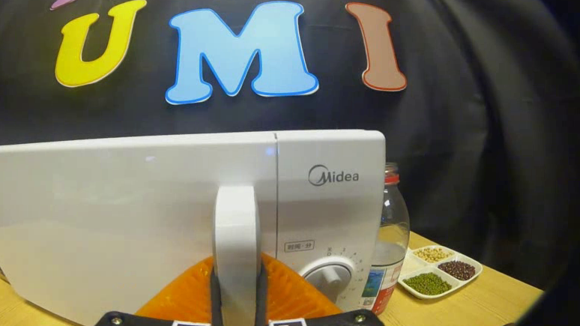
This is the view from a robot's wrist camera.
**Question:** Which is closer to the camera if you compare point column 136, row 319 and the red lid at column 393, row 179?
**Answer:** point column 136, row 319

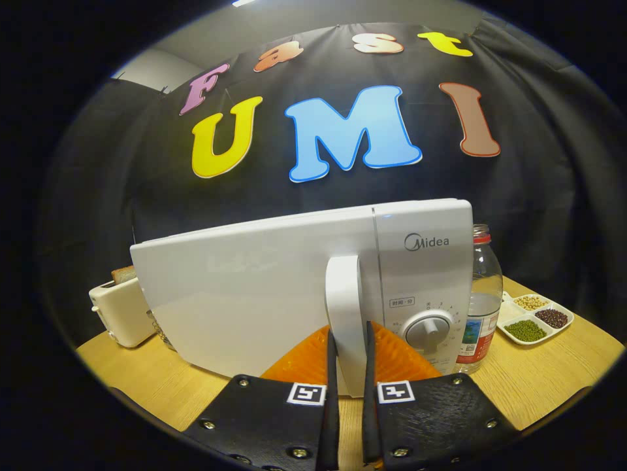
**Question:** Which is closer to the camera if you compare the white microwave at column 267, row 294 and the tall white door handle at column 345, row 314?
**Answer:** tall white door handle

